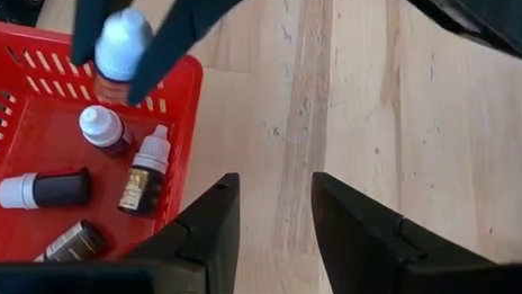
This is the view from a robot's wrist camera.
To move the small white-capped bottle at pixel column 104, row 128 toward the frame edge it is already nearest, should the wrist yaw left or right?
right
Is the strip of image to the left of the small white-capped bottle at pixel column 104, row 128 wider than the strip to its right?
no
